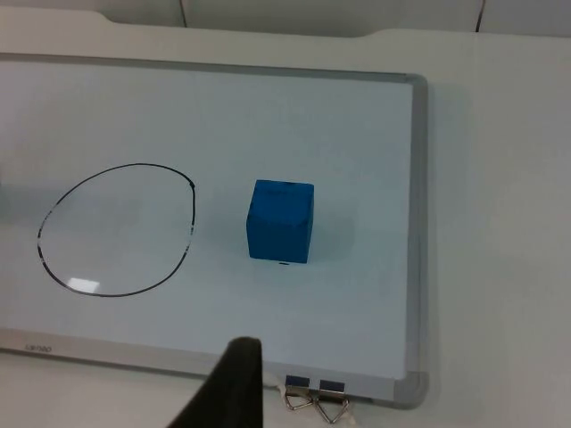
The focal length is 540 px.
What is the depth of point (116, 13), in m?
0.789
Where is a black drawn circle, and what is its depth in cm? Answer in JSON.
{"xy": [141, 164], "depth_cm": 56.1}
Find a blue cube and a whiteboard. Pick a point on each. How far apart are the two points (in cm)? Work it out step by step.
Blue cube: at (280, 216), depth ≈ 43.8 cm
Whiteboard: at (227, 127), depth ≈ 59.3 cm
Difference in the image plane ≈ 11.7 cm
Depth difference = 59.3 − 43.8 = 15.5 cm
Total distance = √(difference in the image plane² + depth difference²) = √(11.7² + 15.5²) = 19.4 cm
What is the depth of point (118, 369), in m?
0.422
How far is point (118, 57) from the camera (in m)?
0.700
